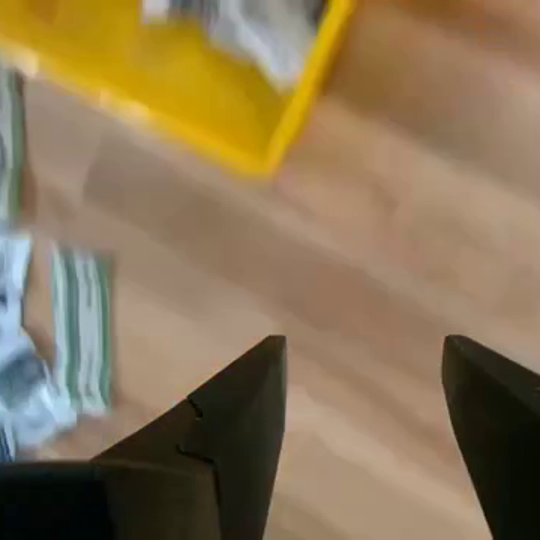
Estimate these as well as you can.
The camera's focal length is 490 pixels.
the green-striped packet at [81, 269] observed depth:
23.7 cm
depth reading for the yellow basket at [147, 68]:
21.5 cm
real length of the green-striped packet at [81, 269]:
8.1 cm
